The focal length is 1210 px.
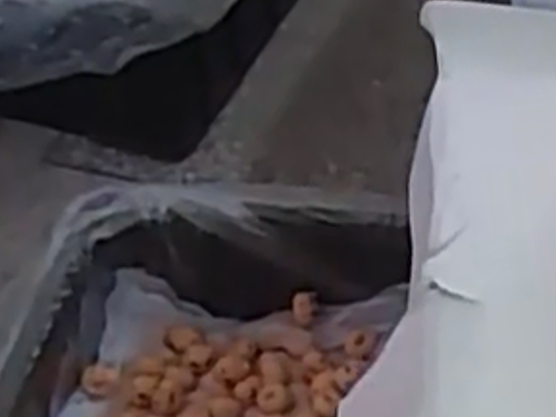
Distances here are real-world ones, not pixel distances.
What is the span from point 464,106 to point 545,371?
0.138 meters

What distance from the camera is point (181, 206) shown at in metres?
1.086

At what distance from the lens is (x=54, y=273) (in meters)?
1.058

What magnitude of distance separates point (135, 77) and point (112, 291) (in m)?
0.415

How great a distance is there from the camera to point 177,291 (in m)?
1.156

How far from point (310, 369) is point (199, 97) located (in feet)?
1.811

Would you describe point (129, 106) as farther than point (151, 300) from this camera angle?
Yes

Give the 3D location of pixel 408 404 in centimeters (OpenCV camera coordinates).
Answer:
(4.9, 7.4, 45.9)

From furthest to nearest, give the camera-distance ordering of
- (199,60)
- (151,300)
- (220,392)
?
(199,60)
(151,300)
(220,392)

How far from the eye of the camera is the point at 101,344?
1.092 meters

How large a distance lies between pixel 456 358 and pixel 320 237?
603mm

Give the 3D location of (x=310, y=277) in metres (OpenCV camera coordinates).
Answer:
(0.030, 0.062, 1.092)

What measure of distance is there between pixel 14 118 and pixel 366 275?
773mm

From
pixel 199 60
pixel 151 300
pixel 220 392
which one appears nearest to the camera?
pixel 220 392

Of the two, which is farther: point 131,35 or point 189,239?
point 131,35

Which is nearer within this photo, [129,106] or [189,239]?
[189,239]

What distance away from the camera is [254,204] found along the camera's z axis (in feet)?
3.536

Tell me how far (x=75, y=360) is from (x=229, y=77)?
55.3 cm

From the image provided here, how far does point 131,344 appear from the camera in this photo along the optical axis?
1106 millimetres

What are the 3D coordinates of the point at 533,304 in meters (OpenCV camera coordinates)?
(0.099, 0.038, 0.466)

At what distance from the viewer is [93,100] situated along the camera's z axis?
158.6cm

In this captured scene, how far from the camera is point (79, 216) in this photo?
1108mm

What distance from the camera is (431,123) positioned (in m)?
0.525
